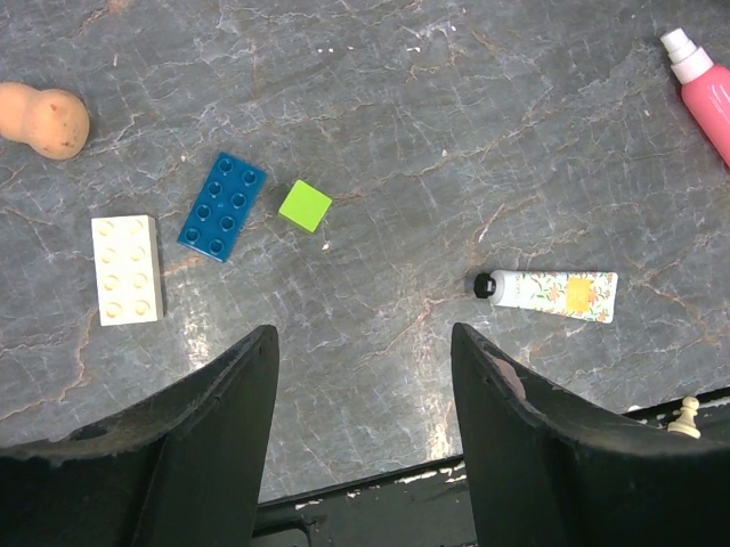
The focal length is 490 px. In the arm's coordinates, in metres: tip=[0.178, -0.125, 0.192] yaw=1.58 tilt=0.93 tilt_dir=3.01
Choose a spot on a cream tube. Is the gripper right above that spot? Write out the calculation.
Cream tube: at (574, 295)
Where the gripper would land: (314, 313)
Offset right in the picture ~ 0.184 m
Offset up in the picture ~ 0.010 m
Picture right, in the arm's axes = (cos(yaw), sin(yaw)) = (cos(1.58), sin(1.58)) = (-0.009, 1.000)
Picture up, in the arm's axes = (-sin(yaw), cos(yaw)) = (-1.000, -0.009)
Move = offset right * picture right + offset up * picture up = 0.184 * (-0.009, 1.000) + 0.010 * (-1.000, -0.009) = (-0.012, 0.184) m
Goal = tip + move = (0.178, -0.125) + (-0.012, 0.184) = (0.166, 0.059) m
Distance to move = sqrt((-0.012)**2 + 0.184**2) = 0.184 m
Lined up (within 0.02 m)? 0.184 >= 0.02, so no
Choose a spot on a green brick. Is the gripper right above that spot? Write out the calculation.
Green brick: at (306, 204)
Where the gripper would land: (314, 313)
Offset right in the picture ~ -0.007 m
Offset up in the picture ~ 0.067 m
Picture right, in the arm's axes = (cos(yaw), sin(yaw)) = (cos(1.58), sin(1.58)) = (-0.009, 1.000)
Picture up, in the arm's axes = (-sin(yaw), cos(yaw)) = (-1.000, -0.009)
Move = offset right * picture right + offset up * picture up = -0.007 * (-0.009, 1.000) + 0.067 * (-1.000, -0.009) = (-0.067, -0.008) m
Goal = tip + move = (0.178, -0.125) + (-0.067, -0.008) = (0.111, -0.133) m
Distance to move = sqrt((-0.067)**2 + (-0.008)**2) = 0.067 m
Lined up (within 0.02 m)? 0.067 >= 0.02, so no
